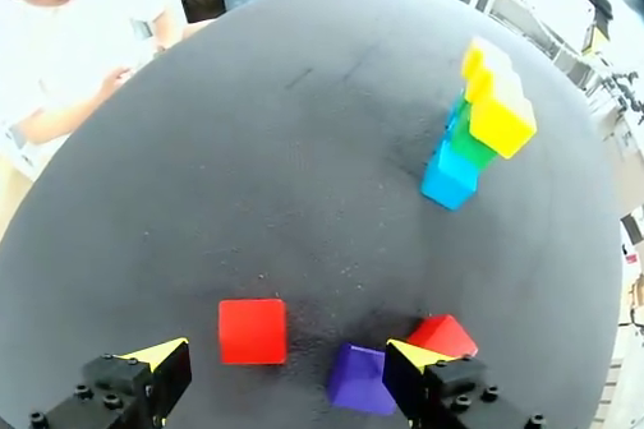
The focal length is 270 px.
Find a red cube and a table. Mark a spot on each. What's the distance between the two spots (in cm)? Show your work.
Red cube: at (253, 330), depth ≈ 11.7 cm
Table: at (248, 125), depth ≈ 19.0 cm
Difference across the image ≈ 13.1 cm
Depth difference = 19.0 - 11.7 = 7.3 cm
Distance = √(difference across the image² + depth difference²) = √(13.1² + 7.3²) = 15.0 cm
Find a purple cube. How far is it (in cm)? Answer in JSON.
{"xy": [359, 378], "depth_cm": 11.0}
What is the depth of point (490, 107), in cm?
9.3
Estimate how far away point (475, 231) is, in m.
0.16
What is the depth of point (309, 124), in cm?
18.9
